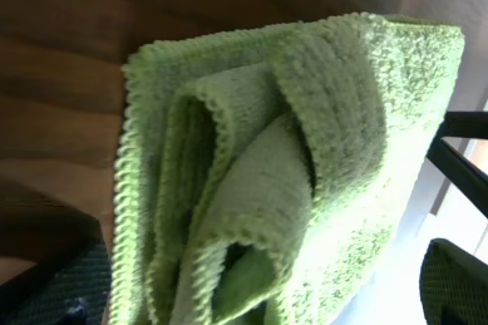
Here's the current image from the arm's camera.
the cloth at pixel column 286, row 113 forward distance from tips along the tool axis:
1.6 centimetres
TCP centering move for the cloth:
0.7 centimetres right; 3.0 centimetres up
